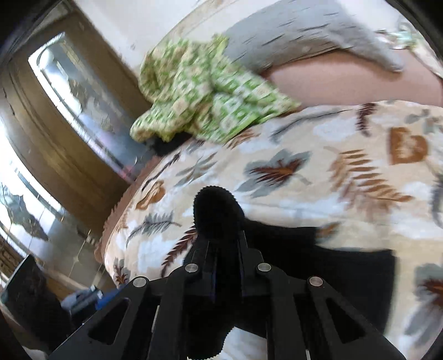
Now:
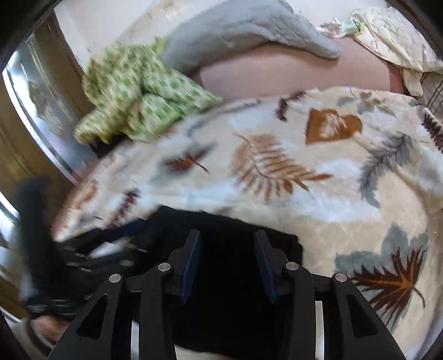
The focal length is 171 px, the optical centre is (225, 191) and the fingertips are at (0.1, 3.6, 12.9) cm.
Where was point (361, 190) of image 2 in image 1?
[432, 212]
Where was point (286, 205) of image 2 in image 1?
[385, 224]
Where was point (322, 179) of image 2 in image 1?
[406, 200]
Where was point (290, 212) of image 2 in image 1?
[388, 230]
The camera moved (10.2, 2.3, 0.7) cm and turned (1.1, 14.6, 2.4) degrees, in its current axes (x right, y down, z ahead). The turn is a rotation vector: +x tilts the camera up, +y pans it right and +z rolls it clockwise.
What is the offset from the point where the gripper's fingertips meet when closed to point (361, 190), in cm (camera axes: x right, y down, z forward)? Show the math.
In image 1: (432, 212)
Lens distortion: too large to triangulate
Depth by eye: about 16.9 cm
Right of the camera: about 17.4 cm
Down from the camera: about 0.0 cm
Offset = (right, down, depth) - fingertips = (17.4, 0.0, 16.9) - (0.1, 3.6, 12.9) = (17.3, -3.6, 4.0) cm
Between the fingers? no
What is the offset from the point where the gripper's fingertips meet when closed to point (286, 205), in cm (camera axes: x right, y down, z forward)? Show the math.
In image 1: (385, 224)
Lens distortion: too large to triangulate
Depth by eye: about 19.2 cm
Right of the camera: about 7.2 cm
Down from the camera: about 1.7 cm
Offset = (right, down, depth) - fingertips = (7.2, 1.7, 19.2) - (0.1, 3.6, 12.9) = (7.1, -1.9, 6.3) cm
Between the fingers? no
